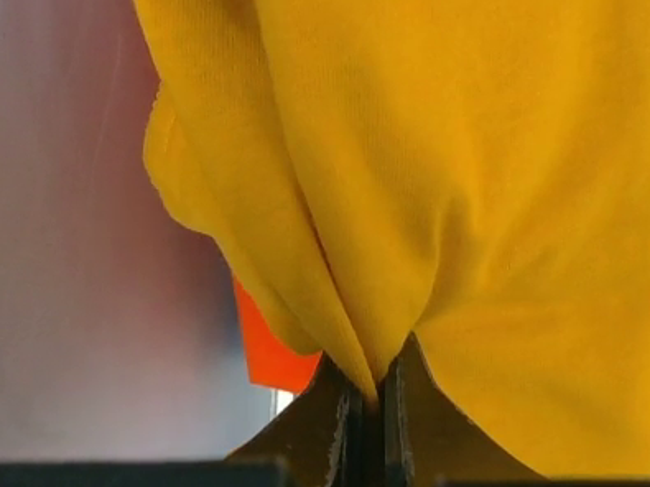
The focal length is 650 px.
* **measured depth of the point at (502, 423) (inches):** 6.1
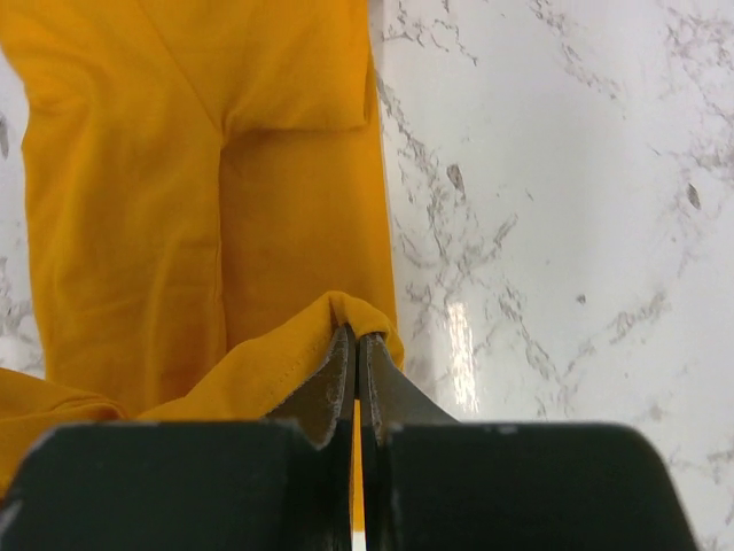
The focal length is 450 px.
* **measured depth of the point at (688, 412) (inches):** 9.7
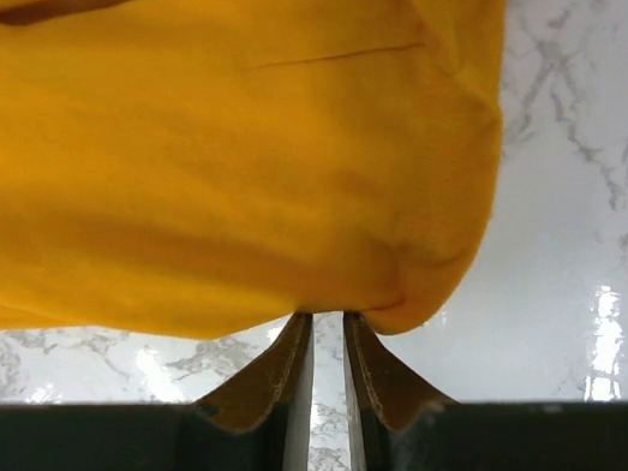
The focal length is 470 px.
* **measured depth of the point at (574, 311) (inches):** 6.2
